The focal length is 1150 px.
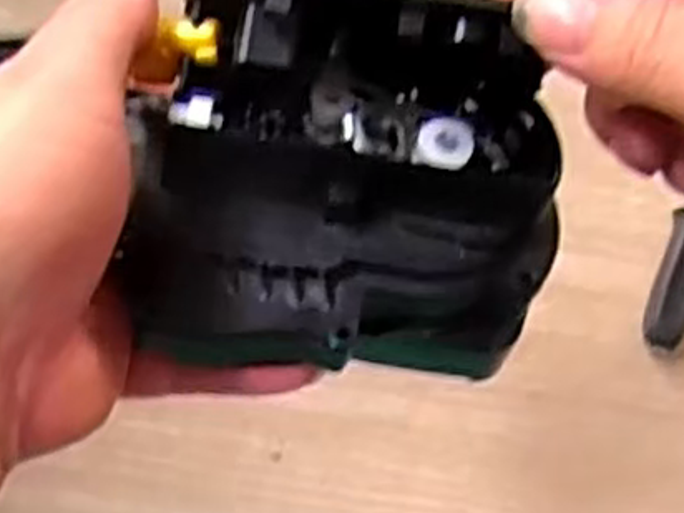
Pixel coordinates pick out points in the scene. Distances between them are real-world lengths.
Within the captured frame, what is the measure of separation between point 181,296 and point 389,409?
0.353m

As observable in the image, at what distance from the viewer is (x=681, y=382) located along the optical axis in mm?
643

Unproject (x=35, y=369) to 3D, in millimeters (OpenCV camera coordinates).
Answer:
(-65, 24, 242)

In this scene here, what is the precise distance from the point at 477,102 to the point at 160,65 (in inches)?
3.26

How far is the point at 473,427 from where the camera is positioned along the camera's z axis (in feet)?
2.045

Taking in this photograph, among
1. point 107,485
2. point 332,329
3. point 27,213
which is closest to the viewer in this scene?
point 27,213

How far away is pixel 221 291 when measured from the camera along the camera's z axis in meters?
0.281

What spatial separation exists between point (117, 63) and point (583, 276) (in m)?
0.421

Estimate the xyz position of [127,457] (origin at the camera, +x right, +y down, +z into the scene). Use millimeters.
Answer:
(-113, 106, 600)

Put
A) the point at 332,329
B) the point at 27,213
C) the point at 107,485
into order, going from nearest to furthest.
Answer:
the point at 27,213, the point at 332,329, the point at 107,485

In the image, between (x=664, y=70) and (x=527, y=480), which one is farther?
(x=527, y=480)

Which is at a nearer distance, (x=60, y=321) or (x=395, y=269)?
(x=60, y=321)

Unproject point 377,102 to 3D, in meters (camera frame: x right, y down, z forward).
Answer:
(0.009, -0.040, 0.301)

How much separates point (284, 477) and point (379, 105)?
1.156ft

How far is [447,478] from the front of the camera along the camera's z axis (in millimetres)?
620

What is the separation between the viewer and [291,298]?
286 millimetres

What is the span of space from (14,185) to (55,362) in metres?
0.041

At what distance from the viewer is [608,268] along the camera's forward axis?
0.637 metres

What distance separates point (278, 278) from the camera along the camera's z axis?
0.939 feet

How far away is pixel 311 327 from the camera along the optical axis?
0.933 feet

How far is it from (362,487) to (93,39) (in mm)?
401

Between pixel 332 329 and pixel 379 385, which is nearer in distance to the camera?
pixel 332 329

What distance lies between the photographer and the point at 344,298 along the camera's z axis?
28.9cm
